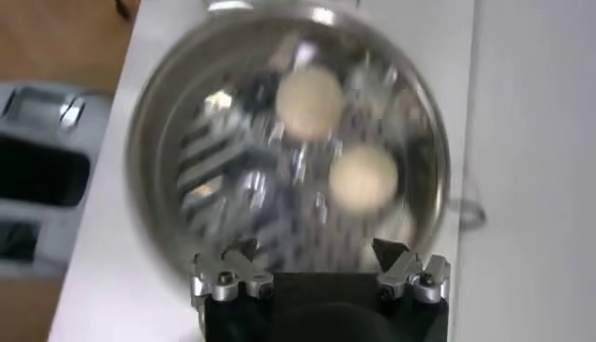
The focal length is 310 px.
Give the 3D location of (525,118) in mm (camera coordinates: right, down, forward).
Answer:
(429, -103, 578)

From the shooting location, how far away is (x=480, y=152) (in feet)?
1.829

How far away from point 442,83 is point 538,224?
1.035 feet

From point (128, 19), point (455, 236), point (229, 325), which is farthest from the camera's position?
point (128, 19)

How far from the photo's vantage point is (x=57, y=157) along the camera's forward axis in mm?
864

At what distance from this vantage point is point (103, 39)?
43.76 inches

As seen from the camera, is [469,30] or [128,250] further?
[469,30]

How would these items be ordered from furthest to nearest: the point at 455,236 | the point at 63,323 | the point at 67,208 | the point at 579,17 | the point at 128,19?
the point at 128,19, the point at 67,208, the point at 579,17, the point at 455,236, the point at 63,323

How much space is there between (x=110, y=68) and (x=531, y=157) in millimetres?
1296

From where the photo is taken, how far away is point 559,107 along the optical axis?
59.4cm

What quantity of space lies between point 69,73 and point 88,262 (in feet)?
3.146

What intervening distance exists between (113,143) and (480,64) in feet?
2.158

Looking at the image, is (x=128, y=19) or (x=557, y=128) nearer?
(x=557, y=128)

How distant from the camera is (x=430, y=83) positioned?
56.4cm

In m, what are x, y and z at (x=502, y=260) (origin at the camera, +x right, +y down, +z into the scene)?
(0.356, 0.157, 0.536)

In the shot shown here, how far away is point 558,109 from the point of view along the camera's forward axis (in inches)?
23.36

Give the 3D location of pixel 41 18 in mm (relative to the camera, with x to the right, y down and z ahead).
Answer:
(-935, -555, 1090)

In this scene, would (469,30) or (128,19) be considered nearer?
(469,30)

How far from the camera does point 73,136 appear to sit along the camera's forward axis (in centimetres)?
88.4

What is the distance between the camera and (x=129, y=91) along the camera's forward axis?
0.476m

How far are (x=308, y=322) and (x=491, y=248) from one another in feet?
1.746

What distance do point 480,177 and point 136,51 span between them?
0.628 metres

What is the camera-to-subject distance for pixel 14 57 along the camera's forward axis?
106.4cm
